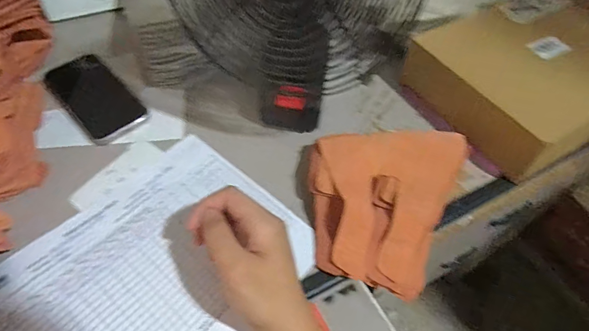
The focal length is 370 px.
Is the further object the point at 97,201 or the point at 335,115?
the point at 335,115

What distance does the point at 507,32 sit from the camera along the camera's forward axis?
489mm

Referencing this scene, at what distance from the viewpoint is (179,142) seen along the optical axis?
17.38 inches

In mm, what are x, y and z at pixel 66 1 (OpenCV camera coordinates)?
(-345, -248, 563)

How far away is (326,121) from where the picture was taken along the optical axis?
1.536 ft

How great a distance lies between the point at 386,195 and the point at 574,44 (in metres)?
0.350

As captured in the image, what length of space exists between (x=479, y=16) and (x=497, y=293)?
35.92 inches

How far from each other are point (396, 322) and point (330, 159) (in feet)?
2.901

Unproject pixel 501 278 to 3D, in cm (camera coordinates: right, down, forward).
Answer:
(61.4, 33.4, 110.3)

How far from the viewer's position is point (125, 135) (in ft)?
1.456

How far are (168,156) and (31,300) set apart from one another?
0.185m

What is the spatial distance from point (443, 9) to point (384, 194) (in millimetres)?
267

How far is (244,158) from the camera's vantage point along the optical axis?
1.478ft

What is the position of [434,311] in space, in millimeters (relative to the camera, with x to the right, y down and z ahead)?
(422, 439, 1122)

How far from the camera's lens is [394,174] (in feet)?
1.279

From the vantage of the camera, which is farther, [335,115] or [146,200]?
[335,115]

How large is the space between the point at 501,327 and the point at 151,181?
1.132 metres

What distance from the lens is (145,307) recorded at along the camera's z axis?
0.329 m

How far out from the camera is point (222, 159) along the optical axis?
434mm

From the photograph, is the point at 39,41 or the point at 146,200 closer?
the point at 146,200

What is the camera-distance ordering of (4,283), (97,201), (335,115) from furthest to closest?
(335,115), (97,201), (4,283)

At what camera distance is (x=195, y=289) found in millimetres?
340

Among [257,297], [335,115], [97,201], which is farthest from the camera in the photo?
[335,115]
